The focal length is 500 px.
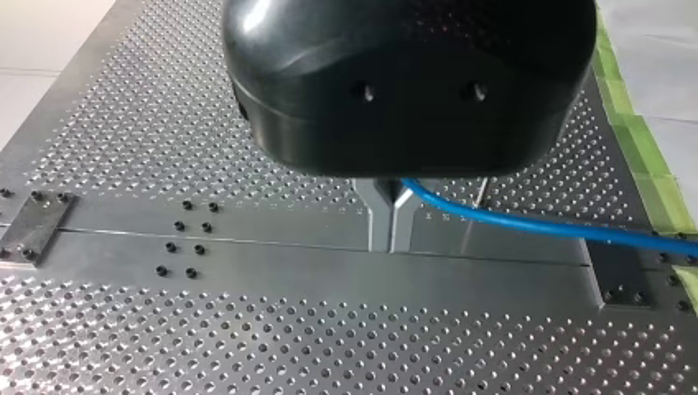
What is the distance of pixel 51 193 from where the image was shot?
22.64 inches

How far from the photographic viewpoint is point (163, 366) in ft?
1.480

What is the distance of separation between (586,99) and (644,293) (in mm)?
329

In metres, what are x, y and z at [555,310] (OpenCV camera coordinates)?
(0.199, 0.097, 0.498)

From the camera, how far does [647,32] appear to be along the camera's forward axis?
0.864m

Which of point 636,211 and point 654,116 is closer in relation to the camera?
point 636,211

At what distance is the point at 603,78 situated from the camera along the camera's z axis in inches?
29.89

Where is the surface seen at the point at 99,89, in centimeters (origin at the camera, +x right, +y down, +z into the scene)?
(-36.1, -17.5, 71.0)

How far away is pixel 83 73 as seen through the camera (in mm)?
734

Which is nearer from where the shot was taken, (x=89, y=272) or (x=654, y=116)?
(x=89, y=272)

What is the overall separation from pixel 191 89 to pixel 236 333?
397 millimetres

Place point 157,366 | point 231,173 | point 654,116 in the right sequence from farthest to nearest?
point 654,116, point 231,173, point 157,366

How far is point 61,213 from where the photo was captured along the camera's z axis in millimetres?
558

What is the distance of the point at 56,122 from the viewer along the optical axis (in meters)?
0.662

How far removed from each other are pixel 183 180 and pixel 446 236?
318 mm

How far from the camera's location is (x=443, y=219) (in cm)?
57.1

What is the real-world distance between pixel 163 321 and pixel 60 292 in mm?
112

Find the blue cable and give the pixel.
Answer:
[534,224]
